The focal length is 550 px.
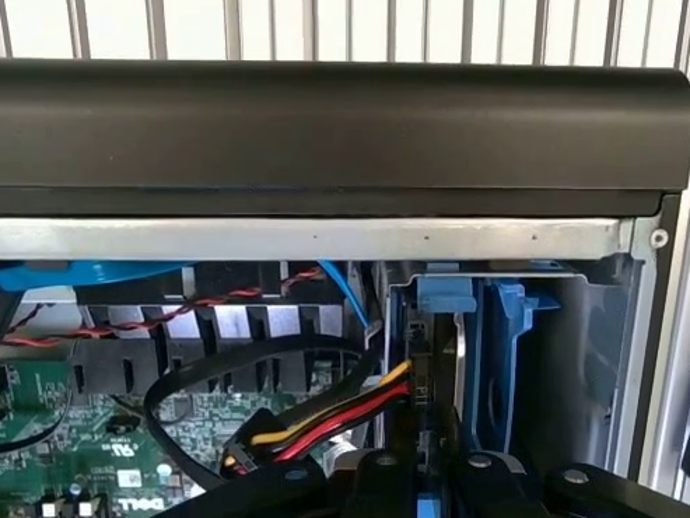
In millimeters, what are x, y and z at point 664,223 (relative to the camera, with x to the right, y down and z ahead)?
(84, -9, 140)

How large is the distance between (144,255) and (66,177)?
0.086 ft

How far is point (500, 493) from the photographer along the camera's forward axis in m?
0.091

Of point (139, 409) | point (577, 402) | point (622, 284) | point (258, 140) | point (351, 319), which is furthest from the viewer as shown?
point (139, 409)

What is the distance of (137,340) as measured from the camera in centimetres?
23.2

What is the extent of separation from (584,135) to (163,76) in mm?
105

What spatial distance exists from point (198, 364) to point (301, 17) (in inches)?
7.33

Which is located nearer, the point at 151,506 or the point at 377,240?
the point at 377,240

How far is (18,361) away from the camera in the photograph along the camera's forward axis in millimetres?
321

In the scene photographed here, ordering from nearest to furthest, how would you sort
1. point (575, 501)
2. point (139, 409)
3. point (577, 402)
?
1. point (575, 501)
2. point (577, 402)
3. point (139, 409)

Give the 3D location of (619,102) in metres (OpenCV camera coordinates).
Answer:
(0.069, -0.039, 0.134)

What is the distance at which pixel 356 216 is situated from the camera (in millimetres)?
141

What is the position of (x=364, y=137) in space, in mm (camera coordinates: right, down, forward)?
(5, -30, 135)

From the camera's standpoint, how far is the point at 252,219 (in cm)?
14.2

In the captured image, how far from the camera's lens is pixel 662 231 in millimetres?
141

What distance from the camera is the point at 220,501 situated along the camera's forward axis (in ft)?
0.304

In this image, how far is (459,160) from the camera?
0.136 m

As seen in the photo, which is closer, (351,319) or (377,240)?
(377,240)

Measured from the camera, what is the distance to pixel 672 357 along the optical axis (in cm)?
33.9

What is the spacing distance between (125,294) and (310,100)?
12.6cm

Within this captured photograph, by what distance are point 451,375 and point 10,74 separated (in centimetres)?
14.4

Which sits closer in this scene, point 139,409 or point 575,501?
point 575,501

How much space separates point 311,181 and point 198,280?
93 mm
